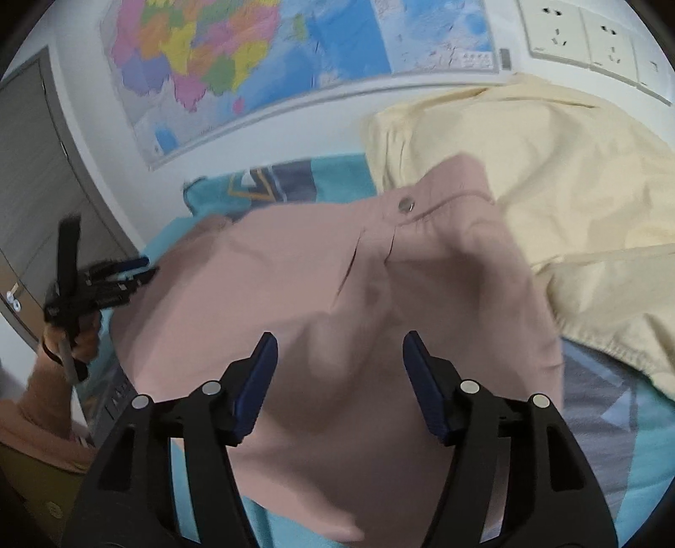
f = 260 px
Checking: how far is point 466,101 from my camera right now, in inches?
8.4
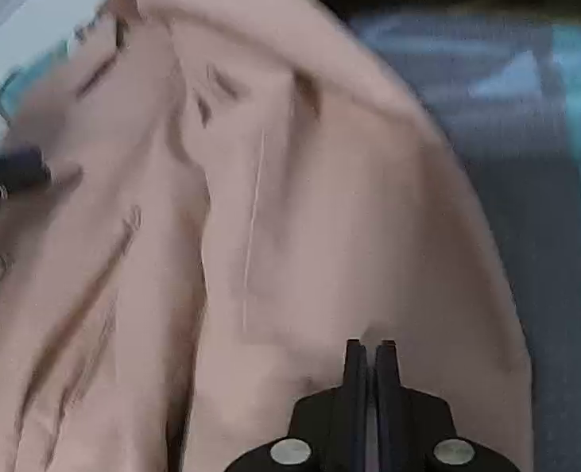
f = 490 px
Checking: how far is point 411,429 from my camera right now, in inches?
3.1
